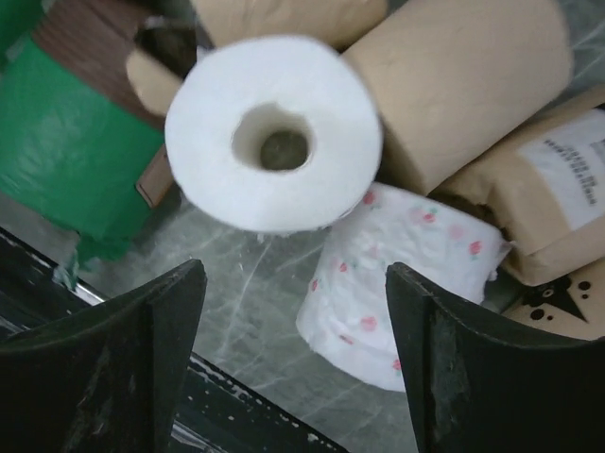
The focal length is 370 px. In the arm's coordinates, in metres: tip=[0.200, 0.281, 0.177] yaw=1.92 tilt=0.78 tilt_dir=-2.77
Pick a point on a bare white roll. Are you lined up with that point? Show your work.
Bare white roll: pixel (252, 89)
Spot straight below the gripper: (309, 224)
Error right in the image: about -0.028 m
Error up in the image: about 0.081 m
Image right, in the arm's axes = (cos(yaw), sin(yaw)) = (cos(1.92), sin(1.92)) = (-0.342, 0.940)
Image up, in the arm's axes = (-sin(yaw), cos(yaw)) = (-0.940, -0.342)
Move = error right * image right + error up * image up = -0.028 * (-0.342, 0.940) + 0.081 * (-0.940, -0.342) = (-0.067, -0.054) m
Goal = tip + move = (0.200, 0.281) + (-0.067, -0.054) = (0.133, 0.227) m
Length of the move = sqrt((-0.067)^2 + (-0.054)^2) = 0.086 m
Lined up (within 0.02 m)? 0.086 >= 0.02, so no
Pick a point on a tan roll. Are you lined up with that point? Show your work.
Tan roll: pixel (337, 23)
Spot straight below the gripper: (309, 224)
Error right in the image: about 0.017 m
Error up in the image: about 0.130 m
Image right, in the arm's axes = (cos(yaw), sin(yaw)) = (cos(1.92), sin(1.92)) = (-0.342, 0.940)
Image up, in the arm's axes = (-sin(yaw), cos(yaw)) = (-0.940, -0.342)
Move = error right * image right + error up * image up = 0.017 * (-0.342, 0.940) + 0.130 * (-0.940, -0.342) = (-0.128, -0.028) m
Goal = tip + move = (0.200, 0.281) + (-0.128, -0.028) = (0.072, 0.253) m
Length of the move = sqrt((-0.128)^2 + (-0.028)^2) = 0.131 m
Lined up (within 0.02 m)? 0.131 >= 0.02, so no
